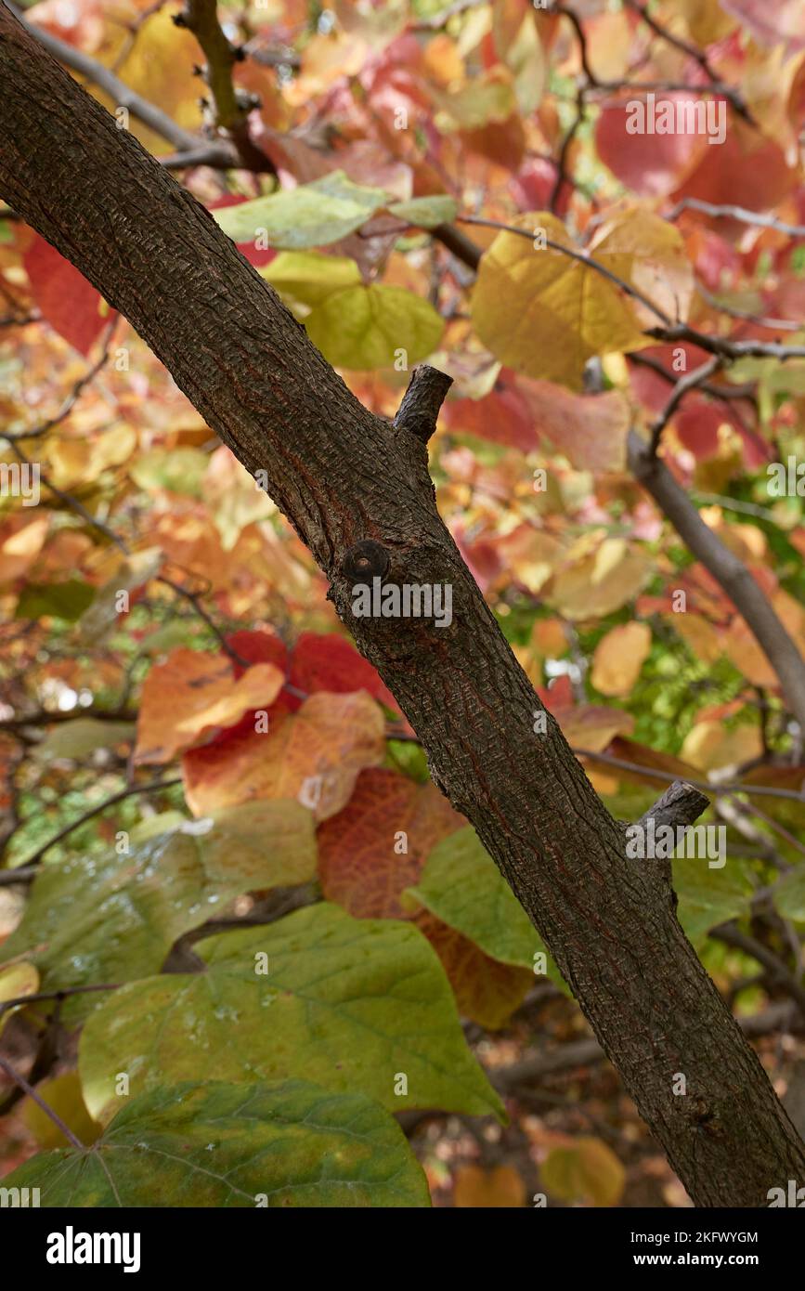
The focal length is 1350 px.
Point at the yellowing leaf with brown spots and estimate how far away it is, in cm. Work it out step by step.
Position in the image: (395, 865)
Endpoints: (354, 793), (503, 1023)
Span in pixels = sqrt((503 - 354)^2 + (1023 - 793)^2) = 274 px
Real span ≈ 8.5 cm
Distance from the camera = focal length * real span / span in pixels = 1350 * 8.5 / 274 = 41.9 cm
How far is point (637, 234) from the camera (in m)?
0.41
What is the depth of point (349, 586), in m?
0.25
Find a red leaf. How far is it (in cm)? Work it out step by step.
Position in the image: (63, 296)
Endpoints: (32, 243), (92, 343)
Span in pixels = sqrt((92 - 32)^2 + (343 - 243)^2) = 117 px
Real span ≈ 3.7 cm
Distance from the camera = focal length * real span / span in pixels = 1350 * 3.7 / 117 = 42.7 cm
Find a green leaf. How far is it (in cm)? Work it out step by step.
Position in the image: (295, 1018)
Endpoints: (86, 1025), (454, 1013)
Span in pixels = sqrt((454 - 86)^2 + (1025 - 1013)^2) = 368 px
Real span ≈ 8.9 cm
Distance from the camera = focal length * real span / span in pixels = 1350 * 8.9 / 368 = 32.6 cm
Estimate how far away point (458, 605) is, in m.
0.25
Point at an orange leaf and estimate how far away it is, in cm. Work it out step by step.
Position in the image: (291, 758)
Endpoints: (185, 788), (383, 730)
Span in pixels = sqrt((383 - 185)^2 + (788 - 730)^2) = 206 px
Real span ≈ 6.6 cm
Distance from the camera = focal length * real span / span in pixels = 1350 * 6.6 / 206 = 43.3 cm
